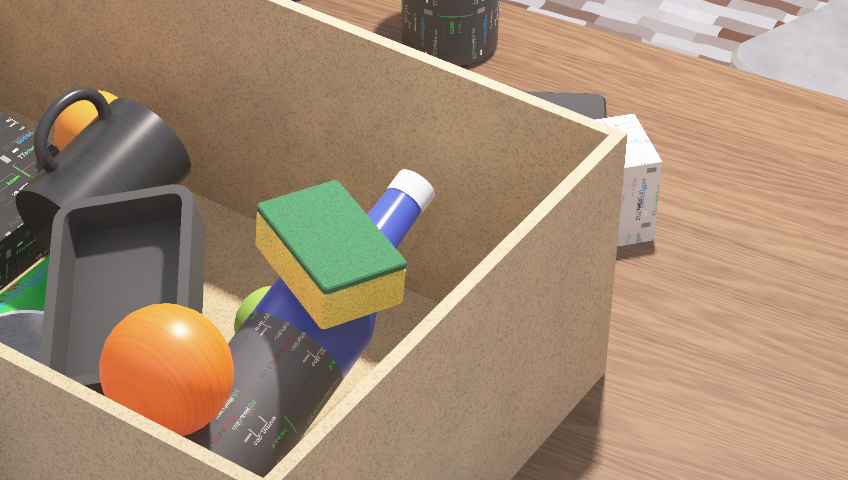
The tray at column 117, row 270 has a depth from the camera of 1.4 m.
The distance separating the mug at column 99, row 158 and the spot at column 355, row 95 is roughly 0.2 m.
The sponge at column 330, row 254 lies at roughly 1.3 m from the camera.
